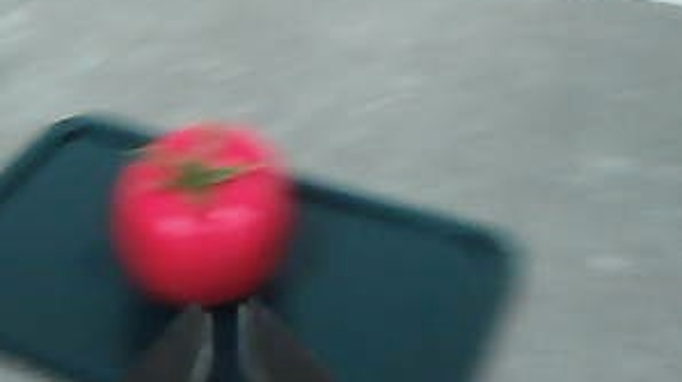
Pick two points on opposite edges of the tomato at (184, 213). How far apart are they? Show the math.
Real size: about 7.9 cm
Edge pixels: (113, 213), (291, 213)
Size in the image = 291 - 113 = 178 px
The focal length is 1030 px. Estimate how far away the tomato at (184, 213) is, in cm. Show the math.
Distance from the camera = focal length * real size / size in the image = 1030 * 7.9 / 178 = 45.7 cm
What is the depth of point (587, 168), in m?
0.552
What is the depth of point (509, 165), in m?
0.554
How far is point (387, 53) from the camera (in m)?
0.650
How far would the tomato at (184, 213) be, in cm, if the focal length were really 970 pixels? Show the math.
Distance from the camera = focal length * real size / size in the image = 970 * 7.9 / 178 = 43.1 cm
